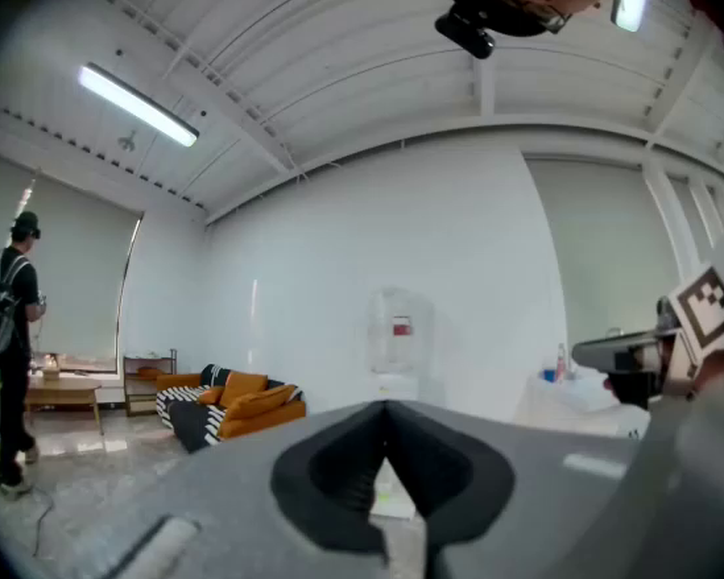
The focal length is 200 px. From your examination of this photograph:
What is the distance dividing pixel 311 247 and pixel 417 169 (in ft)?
3.79

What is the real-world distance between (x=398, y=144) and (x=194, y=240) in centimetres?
319.0

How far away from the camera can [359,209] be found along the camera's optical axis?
1.68 m

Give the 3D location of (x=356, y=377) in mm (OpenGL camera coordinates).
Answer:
(-43, -630, -1339)

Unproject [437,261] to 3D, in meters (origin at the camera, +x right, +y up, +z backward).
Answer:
(0.511, 0.194, -1.301)

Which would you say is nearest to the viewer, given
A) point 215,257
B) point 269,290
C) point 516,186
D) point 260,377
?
point 516,186

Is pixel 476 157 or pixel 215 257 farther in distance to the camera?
pixel 215 257

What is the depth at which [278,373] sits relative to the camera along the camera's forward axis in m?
1.64

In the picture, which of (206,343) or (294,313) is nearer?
(294,313)

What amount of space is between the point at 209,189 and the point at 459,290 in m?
3.34

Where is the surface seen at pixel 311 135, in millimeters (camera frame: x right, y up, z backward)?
(-513, 1536, -1711)

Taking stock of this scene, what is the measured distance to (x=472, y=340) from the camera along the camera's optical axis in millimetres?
1091

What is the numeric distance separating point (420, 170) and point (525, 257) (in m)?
1.09

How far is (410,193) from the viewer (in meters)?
1.51

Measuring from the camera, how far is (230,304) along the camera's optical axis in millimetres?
2172

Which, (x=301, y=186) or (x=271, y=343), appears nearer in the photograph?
(x=271, y=343)

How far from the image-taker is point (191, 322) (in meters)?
2.39

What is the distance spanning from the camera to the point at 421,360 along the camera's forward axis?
119.1 centimetres

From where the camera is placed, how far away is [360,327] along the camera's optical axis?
1.42 metres

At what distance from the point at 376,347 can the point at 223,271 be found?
244.0cm

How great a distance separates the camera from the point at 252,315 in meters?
1.94

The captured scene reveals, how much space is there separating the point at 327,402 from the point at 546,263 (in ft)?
6.05

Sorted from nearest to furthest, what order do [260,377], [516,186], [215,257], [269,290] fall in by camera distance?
[516,186]
[260,377]
[269,290]
[215,257]
